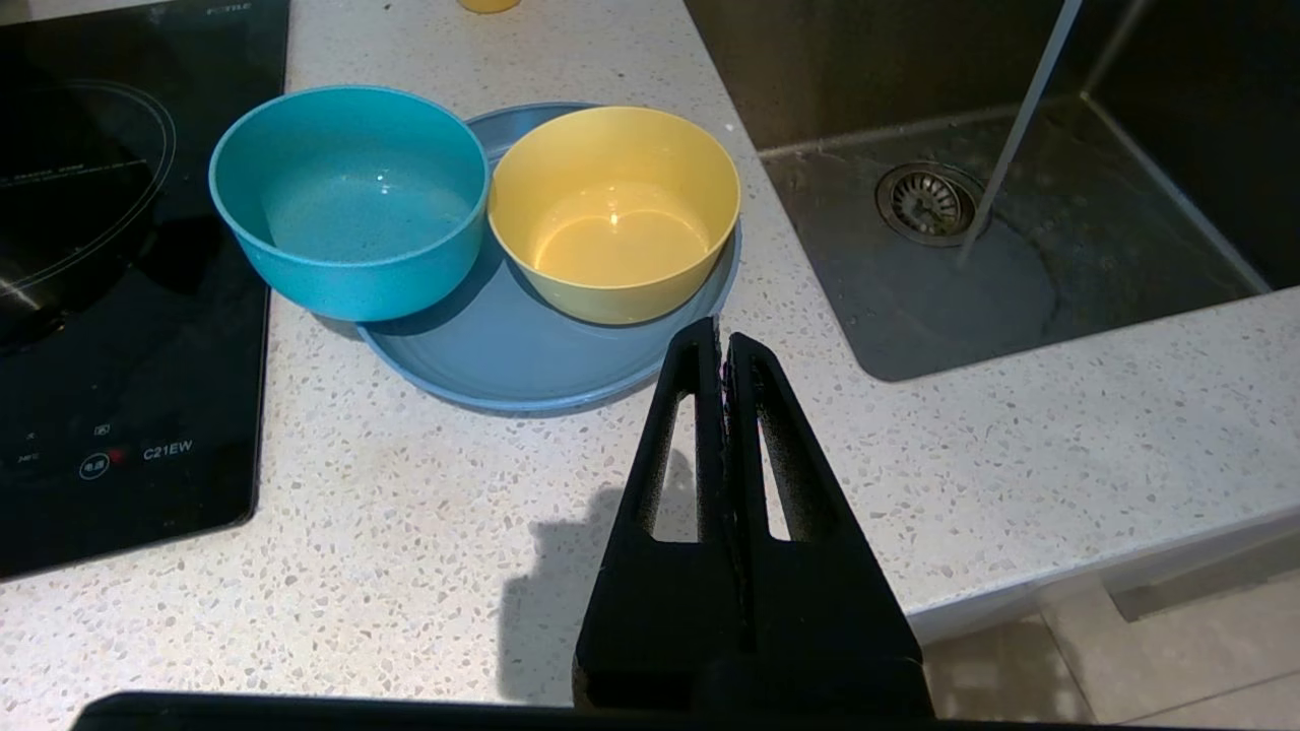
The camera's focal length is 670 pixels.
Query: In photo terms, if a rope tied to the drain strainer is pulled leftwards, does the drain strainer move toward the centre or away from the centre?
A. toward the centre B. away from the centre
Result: A
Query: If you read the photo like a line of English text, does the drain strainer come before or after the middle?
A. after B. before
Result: A
